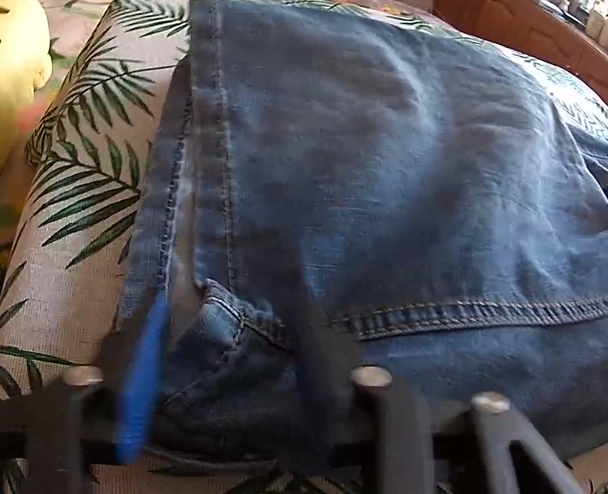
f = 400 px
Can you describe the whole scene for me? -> A blue denim garment with visible stitched seams lies on a pale fabric printed with dark green palm leaves. Blurry dark gripper parts, one with a blue piece, reach in from the bottom, and part of a yellow object shows at the left edge. Some reddish-brown wooden furniture is visible in the top right corner.
quick q: the leaf-print bed cover at (80, 128) under 24 centimetres from the cam? Yes or no? -> yes
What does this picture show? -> It shows a gripper close to a piece of blue denim clothing laid on a leaf-patterned fabric.
What's the z-distance of the point at (332, 205) from the camera? -> 12.8 centimetres
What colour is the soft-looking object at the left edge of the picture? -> It is yellow.
